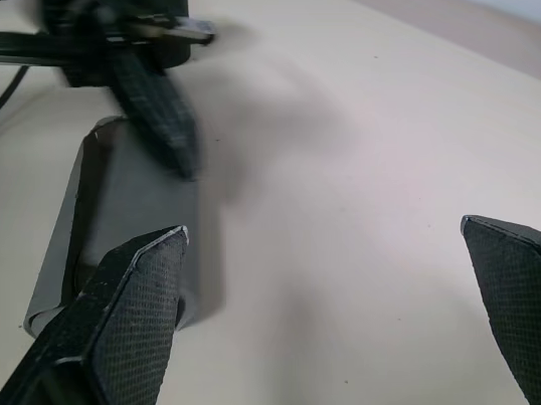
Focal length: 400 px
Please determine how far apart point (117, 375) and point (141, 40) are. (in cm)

18.1

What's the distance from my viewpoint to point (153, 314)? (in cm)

7.8

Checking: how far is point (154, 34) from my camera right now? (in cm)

21.4

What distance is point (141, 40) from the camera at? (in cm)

20.2

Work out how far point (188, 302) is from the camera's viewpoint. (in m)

0.178

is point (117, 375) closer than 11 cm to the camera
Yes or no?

Yes.

